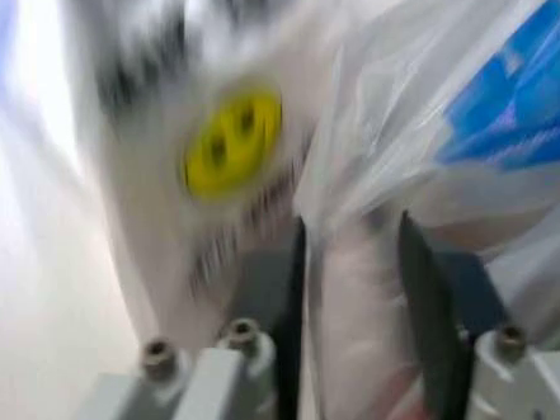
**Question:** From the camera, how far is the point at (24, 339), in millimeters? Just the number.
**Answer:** 357

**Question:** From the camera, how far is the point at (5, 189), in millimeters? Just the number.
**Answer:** 351

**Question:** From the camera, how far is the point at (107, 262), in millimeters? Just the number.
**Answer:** 387

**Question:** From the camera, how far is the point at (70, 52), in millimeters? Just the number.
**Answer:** 305

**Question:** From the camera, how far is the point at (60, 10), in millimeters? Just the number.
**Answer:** 311

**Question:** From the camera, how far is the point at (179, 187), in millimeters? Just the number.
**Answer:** 390

